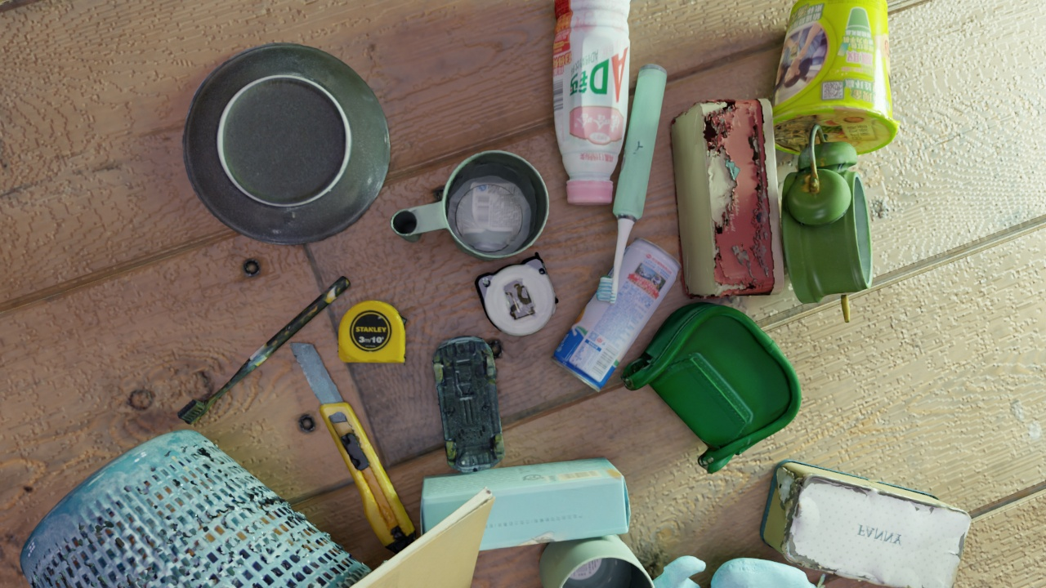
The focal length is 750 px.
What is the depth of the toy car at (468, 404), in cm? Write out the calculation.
Edges: (460, 337), (479, 470)
Actual size across the line of sight ≈ 11.9 cm
Apparent size = √((479 - 460)² + (470 - 337)²) = 134 px
Distance = focal length × actual size / apparent size = 750 × 11.9 / 134 = 66.6 cm
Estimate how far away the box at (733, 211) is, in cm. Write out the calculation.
Edges: (719, 100), (733, 296)
Actual size across the line of sight ≈ 17.1 cm
Apparent size = √((733 - 719)² + (296 - 100)²) = 196 px
Distance = focal length × actual size / apparent size = 750 × 17.1 / 196 = 65.4 cm
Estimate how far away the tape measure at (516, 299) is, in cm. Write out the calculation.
Edges: (506, 266), (533, 333)
Actual size across the line of sight ≈ 6.5 cm
Apparent size = √((533 - 506)² + (333 - 266)²) = 72 px
Distance = focal length × actual size / apparent size = 750 × 6.5 / 72 = 67.7 cm
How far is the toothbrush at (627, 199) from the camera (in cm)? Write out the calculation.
Edges: (654, 64), (611, 302)
Actual size across the line of sight ≈ 21.2 cm
Apparent size = √((654 - 611)² + (302 - 64)²) = 242 px
Distance = focal length × actual size / apparent size = 750 × 21.2 / 242 = 65.7 cm
